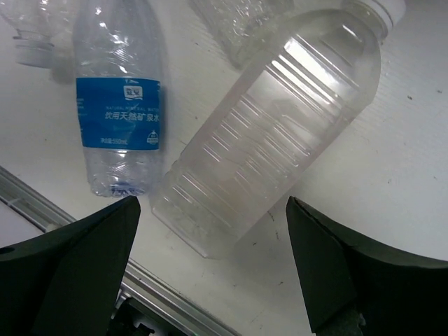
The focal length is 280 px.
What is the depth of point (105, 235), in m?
0.107
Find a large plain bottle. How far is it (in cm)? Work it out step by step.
Position in the image: (274, 140)
Edges: (169, 227), (363, 20)
Size in the image = √((363 - 169)² + (227 - 20)²) = 284 px
Physical size ≈ 19.8 cm
Depth = focal length · physical size / size in the image = 280 · 19.8 / 284 = 19.5 cm
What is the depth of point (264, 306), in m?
0.301
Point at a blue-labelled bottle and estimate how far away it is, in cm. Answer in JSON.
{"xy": [119, 112], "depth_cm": 23.8}
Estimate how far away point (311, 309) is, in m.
0.110
